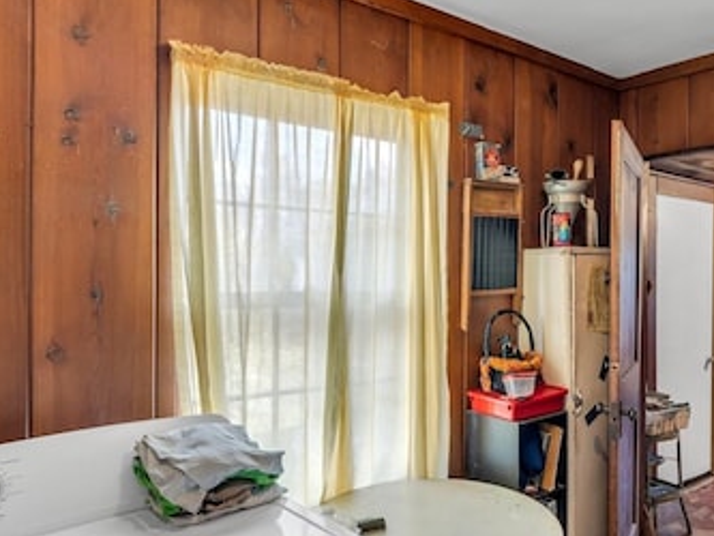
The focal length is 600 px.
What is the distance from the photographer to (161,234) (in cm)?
184

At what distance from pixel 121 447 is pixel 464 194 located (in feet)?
4.93

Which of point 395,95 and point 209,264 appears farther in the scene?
point 395,95

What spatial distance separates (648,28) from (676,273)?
6.49ft

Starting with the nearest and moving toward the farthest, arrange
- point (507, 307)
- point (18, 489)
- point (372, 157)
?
point (18, 489), point (372, 157), point (507, 307)

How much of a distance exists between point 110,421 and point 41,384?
0.19m

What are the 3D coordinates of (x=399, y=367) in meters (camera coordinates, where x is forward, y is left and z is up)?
(2.21, -0.17, -0.37)

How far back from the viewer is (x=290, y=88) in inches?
79.6

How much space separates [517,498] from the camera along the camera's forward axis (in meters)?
1.90

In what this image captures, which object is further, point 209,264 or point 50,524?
point 209,264

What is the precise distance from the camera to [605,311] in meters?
2.44

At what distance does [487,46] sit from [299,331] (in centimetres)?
145

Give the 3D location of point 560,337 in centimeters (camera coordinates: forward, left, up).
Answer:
(235, -85, -29)

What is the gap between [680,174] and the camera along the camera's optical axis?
12.3 ft

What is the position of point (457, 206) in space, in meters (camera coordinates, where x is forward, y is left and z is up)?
(2.39, -0.42, 0.24)

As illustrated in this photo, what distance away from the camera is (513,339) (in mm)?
2550

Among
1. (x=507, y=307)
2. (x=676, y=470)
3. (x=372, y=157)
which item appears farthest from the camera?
(x=676, y=470)

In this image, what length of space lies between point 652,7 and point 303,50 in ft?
4.32

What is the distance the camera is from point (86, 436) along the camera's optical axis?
1494 millimetres

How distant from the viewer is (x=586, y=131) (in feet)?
9.56

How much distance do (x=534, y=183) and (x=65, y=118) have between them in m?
1.81

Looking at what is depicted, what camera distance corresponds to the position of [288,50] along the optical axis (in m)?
2.07

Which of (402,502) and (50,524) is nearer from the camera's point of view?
(50,524)
